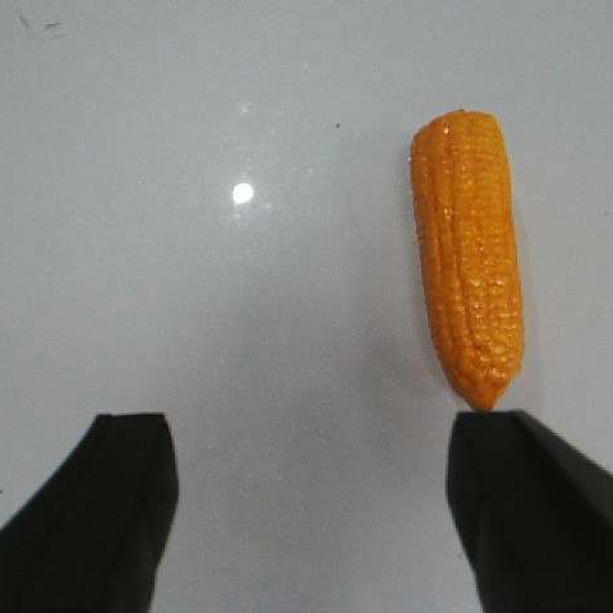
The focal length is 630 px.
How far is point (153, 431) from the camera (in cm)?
10.4
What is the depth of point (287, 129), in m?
0.345
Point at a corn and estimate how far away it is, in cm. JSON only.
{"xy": [469, 277], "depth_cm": 25.9}
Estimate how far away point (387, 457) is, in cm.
27.8
